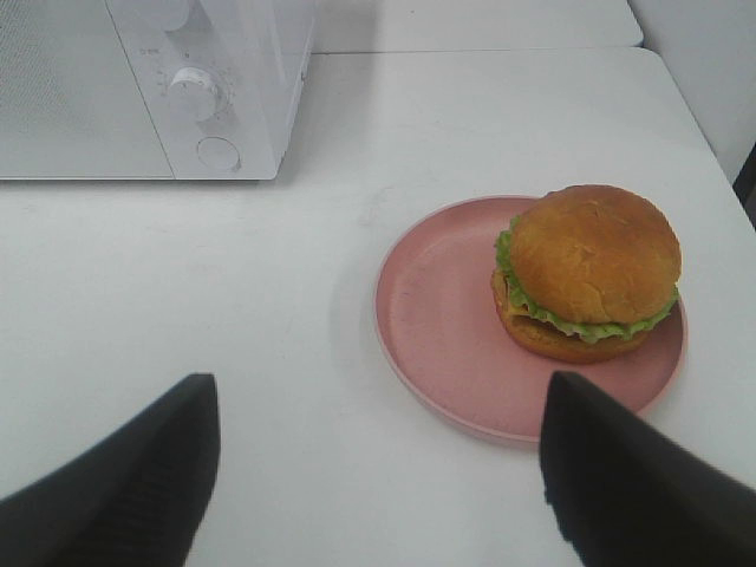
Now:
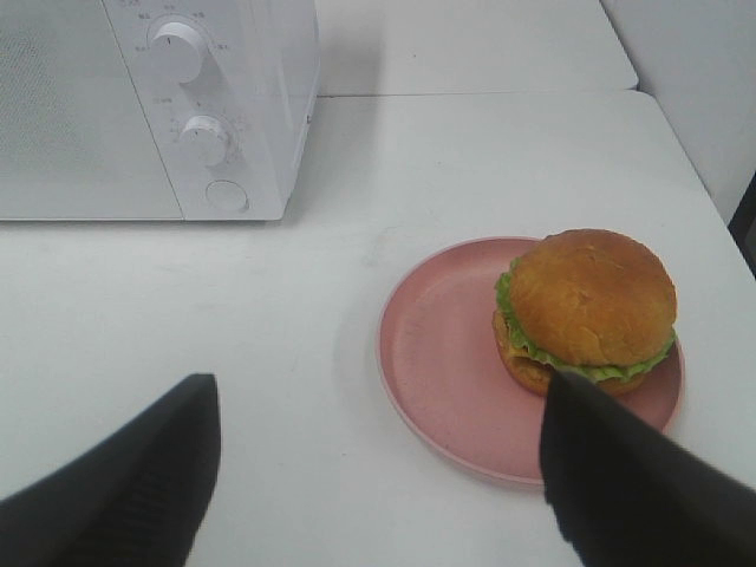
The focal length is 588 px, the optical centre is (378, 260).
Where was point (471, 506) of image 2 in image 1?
[469, 464]
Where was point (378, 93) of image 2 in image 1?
[375, 50]
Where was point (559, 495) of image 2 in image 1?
on the gripper
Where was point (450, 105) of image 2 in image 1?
[449, 62]
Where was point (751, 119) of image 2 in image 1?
out of view
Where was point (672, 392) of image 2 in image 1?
[674, 351]
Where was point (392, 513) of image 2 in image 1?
[389, 471]
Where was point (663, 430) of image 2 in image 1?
[663, 392]
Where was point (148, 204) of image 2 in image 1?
[137, 163]
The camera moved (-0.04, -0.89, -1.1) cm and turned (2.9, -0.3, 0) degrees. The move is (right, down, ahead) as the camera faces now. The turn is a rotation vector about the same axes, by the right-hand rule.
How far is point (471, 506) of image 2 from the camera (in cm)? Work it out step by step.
In image 1: (469, 464)
Lens distortion: small
Corrected for the turn = (469, 464) rotated by (-2.9, 0.3, 0) degrees = (474, 498)
Disparity in y = 498 - 506 = -8 px, too small to triangulate
Depth ≈ 36.3 cm
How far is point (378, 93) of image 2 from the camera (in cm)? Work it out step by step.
In image 1: (375, 50)
Lens distortion: small
Corrected for the turn = (375, 50) rotated by (-2.9, 0.3, 0) degrees = (378, 83)
Disparity in y = 83 - 93 = -10 px
Pixels from centre = 83 - 260 = -177 px
Depth = (focal length * move down - pixels from centre * move ahead) / disparity = (588 * (-0.89) - (-177) * (-1.1)) / (-10) = (-523.32 - 194.7) / (-10) = -718.02 / (-10) = 71.8 cm
